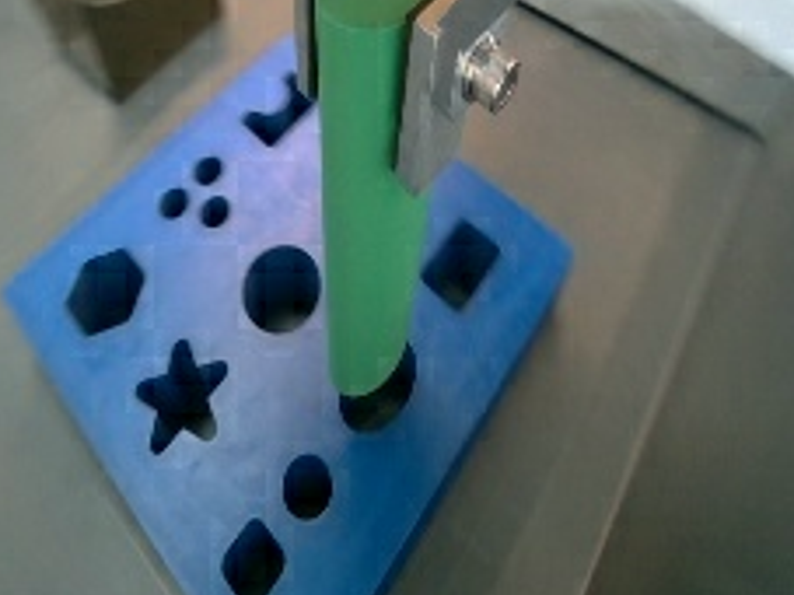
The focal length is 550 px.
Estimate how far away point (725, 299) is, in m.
0.314
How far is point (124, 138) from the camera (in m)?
0.427
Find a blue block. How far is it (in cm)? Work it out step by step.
Pixel: (138, 316)
Endpoints: (76, 225), (447, 482)
Size in the image = √((447 − 76)² + (482 − 225)²) = 451 px
Actual size ≈ 23.4 cm
Depth = focal length × actual size ÷ size in the image = 550 × 23.4 ÷ 451 = 28.5 cm
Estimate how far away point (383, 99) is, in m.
0.132
